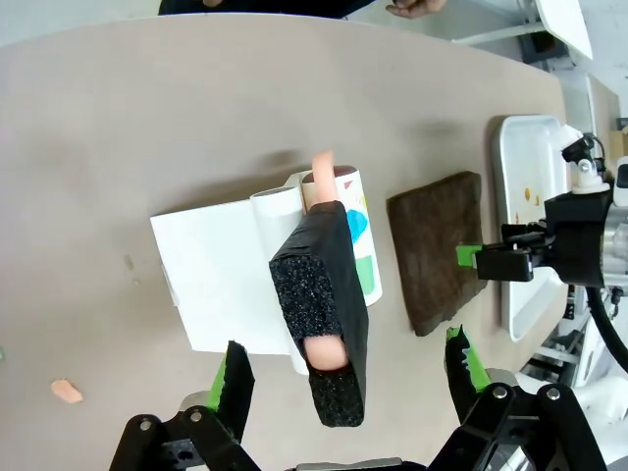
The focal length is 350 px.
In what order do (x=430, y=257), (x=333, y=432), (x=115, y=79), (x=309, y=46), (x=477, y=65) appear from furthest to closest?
(x=477, y=65), (x=430, y=257), (x=333, y=432), (x=309, y=46), (x=115, y=79)

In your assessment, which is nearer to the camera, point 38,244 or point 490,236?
point 38,244

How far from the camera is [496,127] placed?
46.4 cm

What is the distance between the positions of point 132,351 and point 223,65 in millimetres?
220

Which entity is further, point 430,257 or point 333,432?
point 430,257

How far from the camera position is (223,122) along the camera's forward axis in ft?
0.79

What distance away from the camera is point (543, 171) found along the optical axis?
591mm

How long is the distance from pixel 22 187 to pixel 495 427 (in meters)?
0.27

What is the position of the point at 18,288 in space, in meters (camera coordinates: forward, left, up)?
(0.170, 0.198, -0.023)

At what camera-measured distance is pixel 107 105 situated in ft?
0.62

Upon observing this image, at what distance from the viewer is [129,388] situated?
0.22 m

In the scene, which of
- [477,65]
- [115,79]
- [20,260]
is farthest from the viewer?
[477,65]

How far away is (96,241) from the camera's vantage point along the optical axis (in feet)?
0.66

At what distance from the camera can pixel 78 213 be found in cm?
19.1

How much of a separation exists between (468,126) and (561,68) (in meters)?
3.66

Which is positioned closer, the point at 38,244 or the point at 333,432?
the point at 38,244

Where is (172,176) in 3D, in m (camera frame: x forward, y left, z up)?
(0.226, 0.103, 0.053)

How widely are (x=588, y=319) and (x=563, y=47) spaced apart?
253.7 cm

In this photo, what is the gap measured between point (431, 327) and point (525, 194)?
0.33m

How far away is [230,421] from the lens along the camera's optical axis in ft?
0.34

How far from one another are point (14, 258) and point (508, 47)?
3237mm

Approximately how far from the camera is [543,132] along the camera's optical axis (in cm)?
57.5

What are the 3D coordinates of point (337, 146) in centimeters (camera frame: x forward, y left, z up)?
(30.2, -1.4, 9.4)
